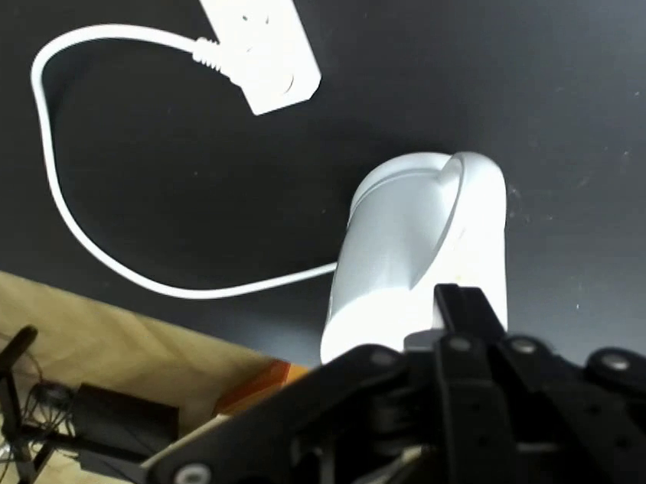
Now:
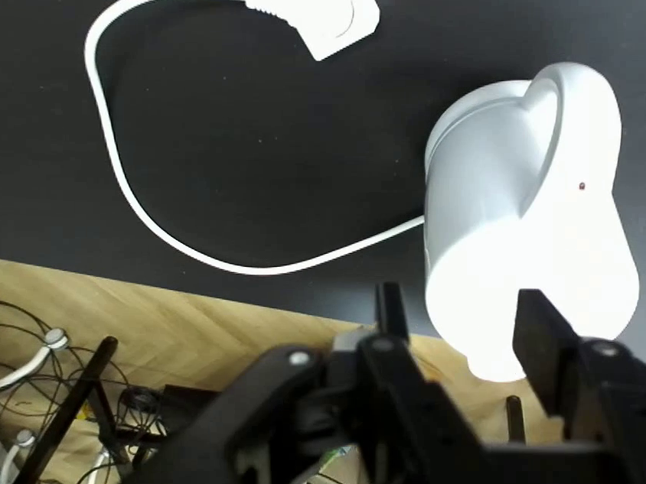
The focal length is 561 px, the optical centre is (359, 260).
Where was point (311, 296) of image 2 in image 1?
[223, 324]
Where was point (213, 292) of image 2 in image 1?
[134, 307]
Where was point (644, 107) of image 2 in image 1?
[547, 199]
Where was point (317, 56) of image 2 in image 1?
[256, 112]
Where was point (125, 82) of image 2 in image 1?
[71, 99]
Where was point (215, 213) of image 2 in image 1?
[145, 233]
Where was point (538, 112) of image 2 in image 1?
[448, 190]
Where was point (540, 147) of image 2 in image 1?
[441, 225]
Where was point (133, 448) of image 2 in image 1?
[37, 446]
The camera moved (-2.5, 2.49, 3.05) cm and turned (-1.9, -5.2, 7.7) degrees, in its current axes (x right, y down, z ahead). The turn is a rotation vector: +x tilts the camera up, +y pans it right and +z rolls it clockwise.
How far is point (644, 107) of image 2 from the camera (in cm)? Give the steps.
Same point in image 1: (547, 199)
Lens distortion: small
Corrected for the turn = (547, 199) rotated by (1.9, 5.2, -7.7) degrees = (595, 148)
Shift in x = 595 − 644 = -49 px
Pixels from centre = 595 − 359 = 236 px
Depth = (focal length × move right − pixels from centre × move ahead) ÷ shift = (561 × (-2.5) − 236 × 3.05) ÷ (-49) = (-1402.5 − 719.8) ÷ (-49) = -2122.3 ÷ (-49) = 43.3 cm
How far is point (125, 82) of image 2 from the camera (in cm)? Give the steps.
Same point in image 1: (71, 99)
Lens distortion: small
Corrected for the turn = (71, 99) rotated by (1.9, 5.2, -7.7) degrees = (111, 122)
Shift in y = 122 − 82 = 40 px
Pixels from centre = 122 − 260 = -138 px
Depth = (focal length × move down − pixels from centre × move ahead) ÷ shift = (561 × 2.49 − (-138) × 3.05) ÷ 40 = (1396.89 − (-420.9)) ÷ 40 = 1817.79 ÷ 40 = 45.4 cm
